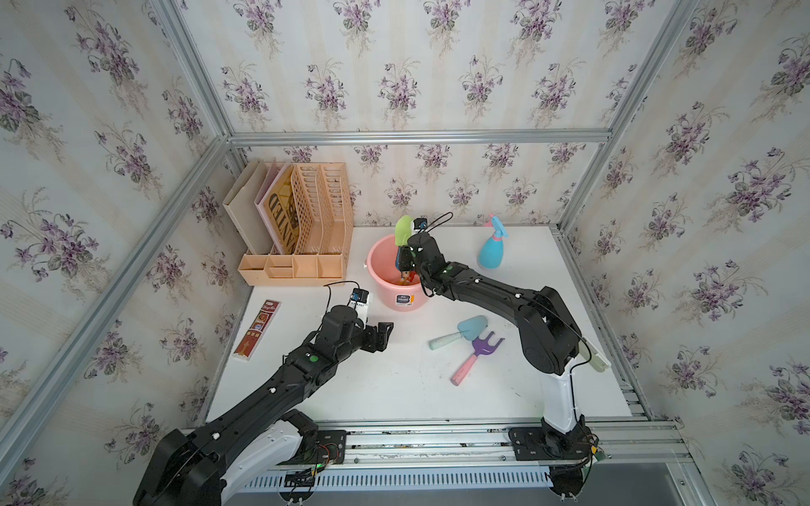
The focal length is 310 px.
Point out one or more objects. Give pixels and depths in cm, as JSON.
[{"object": "beige plastic file organizer", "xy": [321, 213], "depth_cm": 107.9}, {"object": "pink yellow magazine", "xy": [276, 202], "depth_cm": 94.0}, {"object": "red brown flat box", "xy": [264, 316], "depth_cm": 95.8}]
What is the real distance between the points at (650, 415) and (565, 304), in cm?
59.5
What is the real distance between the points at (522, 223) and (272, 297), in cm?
99.8
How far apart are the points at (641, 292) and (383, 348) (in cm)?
77.5
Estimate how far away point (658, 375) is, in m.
0.83
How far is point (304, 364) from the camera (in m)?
0.58
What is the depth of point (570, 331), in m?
0.54
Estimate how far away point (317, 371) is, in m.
0.57
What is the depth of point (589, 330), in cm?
95.8
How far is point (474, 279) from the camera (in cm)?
63.8
